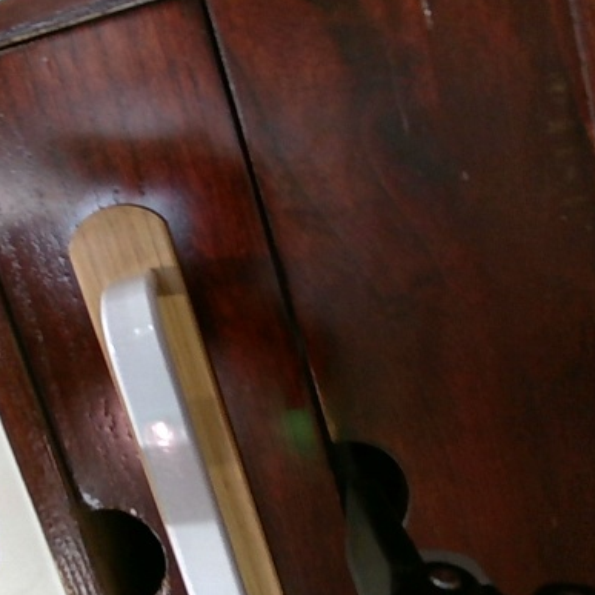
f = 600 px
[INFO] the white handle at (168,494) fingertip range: 1.0 centimeters.
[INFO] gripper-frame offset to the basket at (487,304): No basket in this image.
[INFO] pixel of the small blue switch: Not in the image.
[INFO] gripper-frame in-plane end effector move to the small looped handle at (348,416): Not in this picture.
